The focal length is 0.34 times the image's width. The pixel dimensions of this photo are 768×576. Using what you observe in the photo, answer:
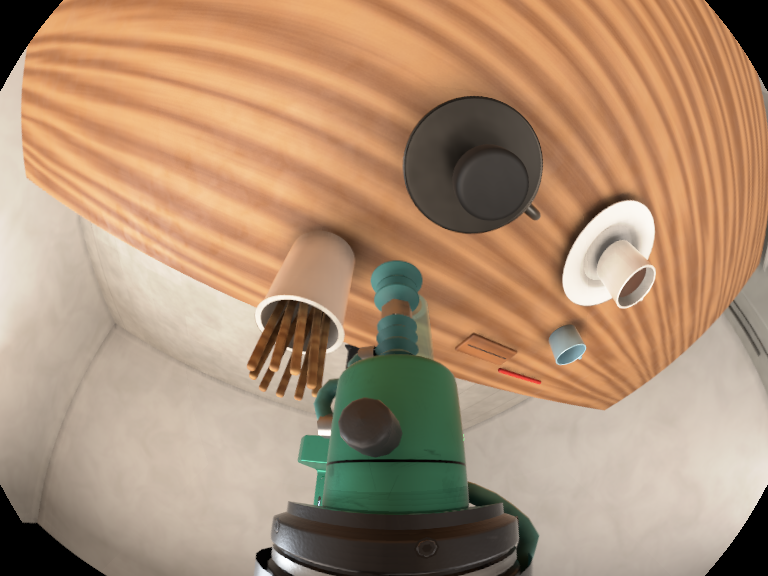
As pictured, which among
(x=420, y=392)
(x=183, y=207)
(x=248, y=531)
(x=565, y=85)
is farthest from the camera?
(x=248, y=531)

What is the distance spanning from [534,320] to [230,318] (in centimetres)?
180.9

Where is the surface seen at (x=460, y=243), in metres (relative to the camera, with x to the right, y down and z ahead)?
(0.095, -0.055, 0.312)

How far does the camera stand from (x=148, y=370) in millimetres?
1876

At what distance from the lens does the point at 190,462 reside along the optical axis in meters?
1.589

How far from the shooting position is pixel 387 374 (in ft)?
0.216

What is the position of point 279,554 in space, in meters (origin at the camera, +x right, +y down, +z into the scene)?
(-0.022, 0.055, 0.030)

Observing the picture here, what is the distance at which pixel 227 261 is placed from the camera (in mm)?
339

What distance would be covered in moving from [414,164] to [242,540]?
9.792 ft

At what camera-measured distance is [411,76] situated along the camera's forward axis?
18.7 cm

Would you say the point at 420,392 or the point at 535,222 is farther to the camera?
the point at 535,222

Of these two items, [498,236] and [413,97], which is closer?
[413,97]

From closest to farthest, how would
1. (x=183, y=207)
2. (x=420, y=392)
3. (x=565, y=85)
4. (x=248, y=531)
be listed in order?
(x=420, y=392) → (x=565, y=85) → (x=183, y=207) → (x=248, y=531)

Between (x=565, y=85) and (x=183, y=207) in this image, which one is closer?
(x=565, y=85)

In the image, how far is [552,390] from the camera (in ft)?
2.004

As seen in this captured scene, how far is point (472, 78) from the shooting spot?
0.599 feet

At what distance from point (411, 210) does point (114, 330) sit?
3.553m

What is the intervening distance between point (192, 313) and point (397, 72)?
6.819ft

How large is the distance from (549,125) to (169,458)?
312.7 cm

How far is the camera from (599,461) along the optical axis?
51.30 inches

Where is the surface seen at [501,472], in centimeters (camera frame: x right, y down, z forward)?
(129.2, 202.9, 215.0)

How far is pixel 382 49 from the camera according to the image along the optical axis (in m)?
0.169

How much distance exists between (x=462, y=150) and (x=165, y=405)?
10.126ft
